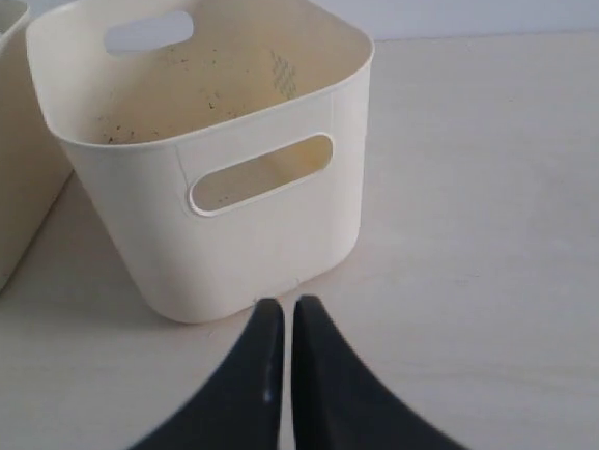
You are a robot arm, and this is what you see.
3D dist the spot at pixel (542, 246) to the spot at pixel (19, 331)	35.6 cm
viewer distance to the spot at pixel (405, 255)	36.1 cm
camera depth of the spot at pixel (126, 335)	33.1 cm
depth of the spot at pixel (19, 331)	34.3 cm
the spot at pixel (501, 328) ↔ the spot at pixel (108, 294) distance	25.7 cm
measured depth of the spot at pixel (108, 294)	35.9 cm
